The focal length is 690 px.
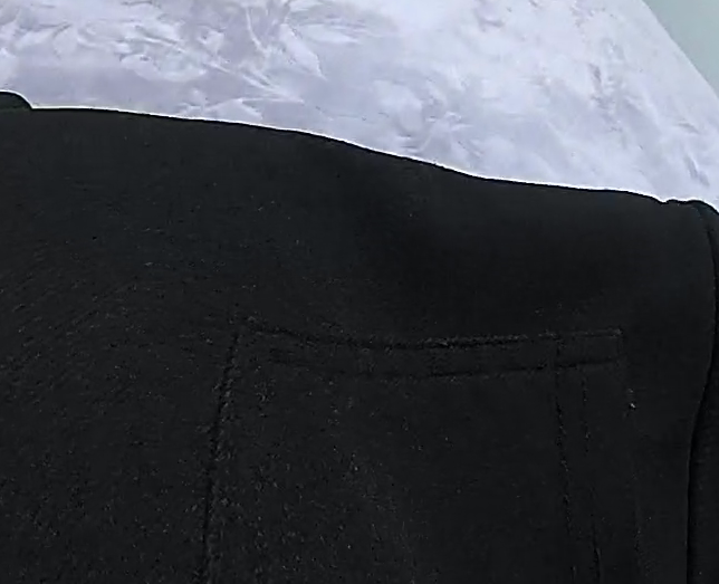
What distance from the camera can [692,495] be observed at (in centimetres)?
14.5

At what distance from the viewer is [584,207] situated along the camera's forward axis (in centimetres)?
15.2

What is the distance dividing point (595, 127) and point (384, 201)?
0.379 m

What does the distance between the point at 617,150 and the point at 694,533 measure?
368 millimetres

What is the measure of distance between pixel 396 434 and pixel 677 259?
0.086 meters

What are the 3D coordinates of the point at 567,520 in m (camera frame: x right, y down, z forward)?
(0.042, 0.043, 0.126)

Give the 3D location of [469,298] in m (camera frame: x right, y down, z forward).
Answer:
(0.021, 0.001, 0.134)

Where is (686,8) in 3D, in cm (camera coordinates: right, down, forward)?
(80.4, -73.6, 148.2)

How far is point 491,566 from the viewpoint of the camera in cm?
11.3

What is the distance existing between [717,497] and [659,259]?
5.9 cm

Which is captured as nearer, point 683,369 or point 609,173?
point 683,369

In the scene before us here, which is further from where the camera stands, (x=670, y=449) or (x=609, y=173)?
(x=609, y=173)

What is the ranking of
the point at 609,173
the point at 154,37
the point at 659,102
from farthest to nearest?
1. the point at 659,102
2. the point at 609,173
3. the point at 154,37

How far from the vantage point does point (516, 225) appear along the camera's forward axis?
14.4 cm

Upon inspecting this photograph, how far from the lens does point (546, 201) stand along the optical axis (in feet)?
0.493

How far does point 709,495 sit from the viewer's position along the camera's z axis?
0.482 feet

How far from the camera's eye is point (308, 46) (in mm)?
354

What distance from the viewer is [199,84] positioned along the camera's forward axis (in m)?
0.302

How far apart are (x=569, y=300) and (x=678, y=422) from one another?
0.131 ft

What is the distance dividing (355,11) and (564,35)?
0.234 meters

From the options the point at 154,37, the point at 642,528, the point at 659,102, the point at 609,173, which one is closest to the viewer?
the point at 642,528

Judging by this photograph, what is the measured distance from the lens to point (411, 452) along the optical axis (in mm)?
114
